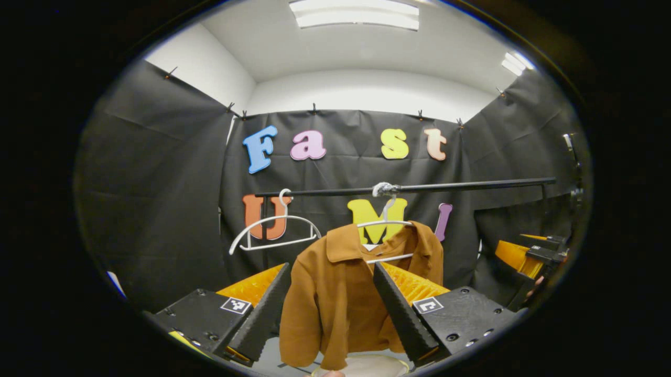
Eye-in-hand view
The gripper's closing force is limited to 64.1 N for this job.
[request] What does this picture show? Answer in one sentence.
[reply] It shows a fisheye view of a gripper in front of a brown garment hanging on a rail, against a black backdrop with colorful letters.
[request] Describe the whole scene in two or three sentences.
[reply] A brown collared garment hangs on a white hanger from a dark horizontal rail, with an empty white hanger to its left. Behind them, black cloth covers the walls and carries large colorful letters. Gripper jaws with orange inner parts reach in from the lower part of the view.
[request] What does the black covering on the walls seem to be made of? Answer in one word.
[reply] Fabric
[request] The spot at (x=302, y=223) is how far from the camera, in cm? No need to be exact. Don't use digits.
[reply] eighty-four centimetres
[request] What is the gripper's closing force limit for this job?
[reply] 64.1 N
